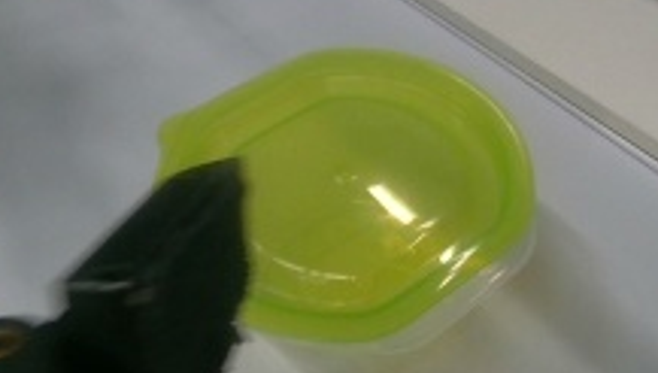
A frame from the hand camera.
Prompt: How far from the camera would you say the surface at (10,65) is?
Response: 350 millimeters or so.

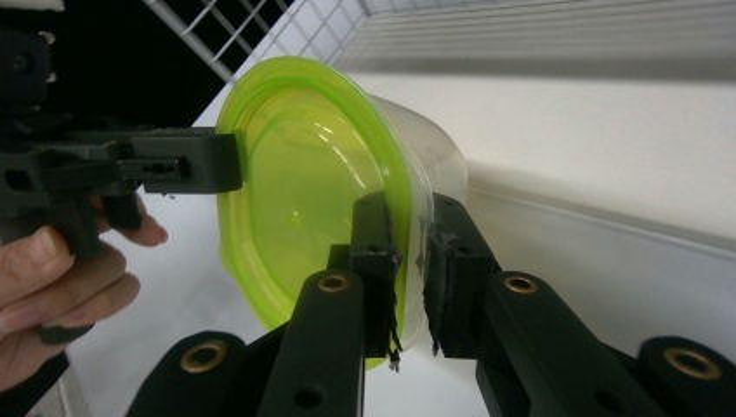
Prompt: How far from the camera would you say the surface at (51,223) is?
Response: 167 millimeters or so.

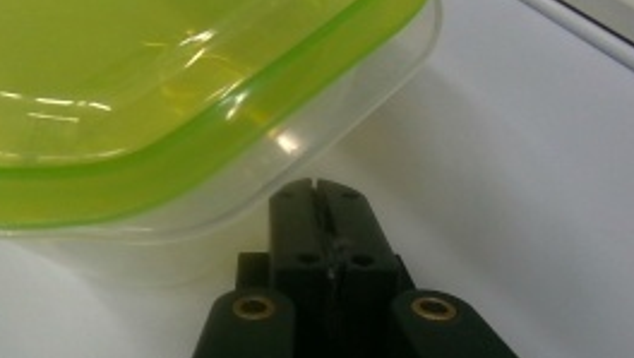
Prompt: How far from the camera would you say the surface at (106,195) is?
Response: 106 millimeters or so.

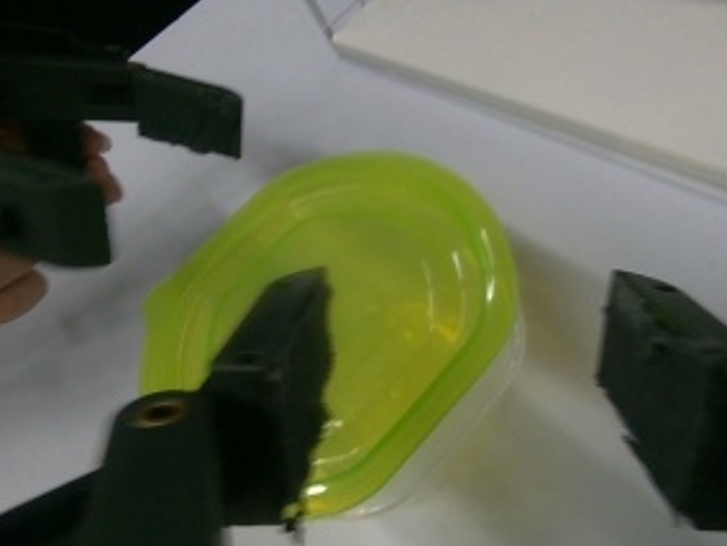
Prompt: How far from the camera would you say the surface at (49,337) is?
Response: 299 millimeters or so.

